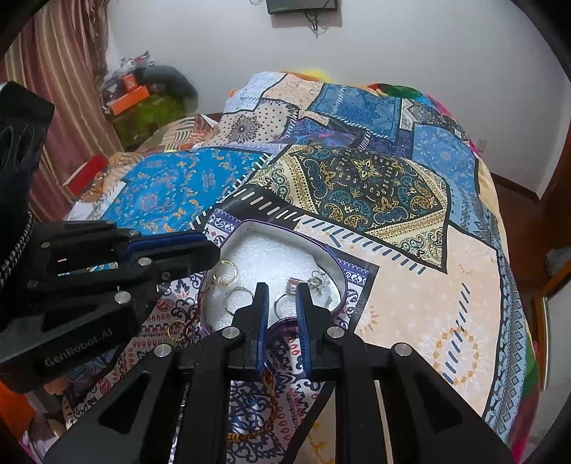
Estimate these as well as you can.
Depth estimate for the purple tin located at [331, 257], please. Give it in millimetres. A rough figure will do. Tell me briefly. I'd say 149mm.
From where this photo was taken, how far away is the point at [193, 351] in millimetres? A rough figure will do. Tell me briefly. Its depth is about 70mm.
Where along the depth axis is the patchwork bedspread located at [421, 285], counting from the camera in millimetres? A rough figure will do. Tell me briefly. Looks like 163mm.
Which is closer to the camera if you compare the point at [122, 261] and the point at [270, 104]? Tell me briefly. The point at [122, 261].
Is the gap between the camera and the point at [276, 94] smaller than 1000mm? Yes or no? yes
